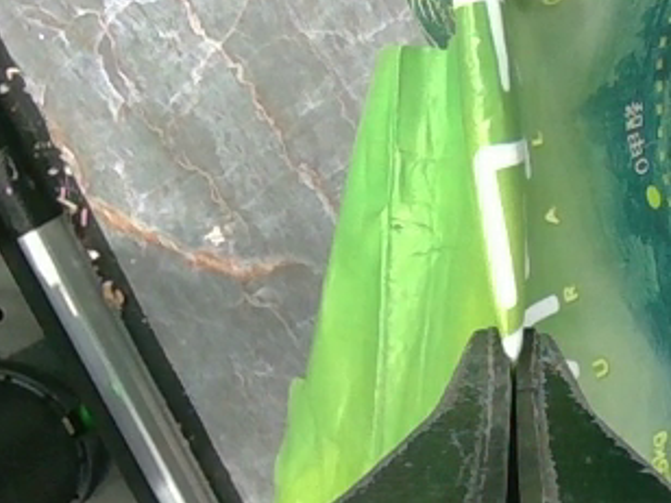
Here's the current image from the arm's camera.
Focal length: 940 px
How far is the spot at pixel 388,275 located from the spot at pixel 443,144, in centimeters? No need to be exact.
about 3 centimeters
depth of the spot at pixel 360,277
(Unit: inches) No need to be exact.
about 8 inches
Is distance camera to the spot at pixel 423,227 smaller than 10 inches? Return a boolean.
true
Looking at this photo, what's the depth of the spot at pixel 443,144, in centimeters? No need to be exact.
about 19 centimeters
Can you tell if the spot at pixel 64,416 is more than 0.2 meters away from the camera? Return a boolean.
true
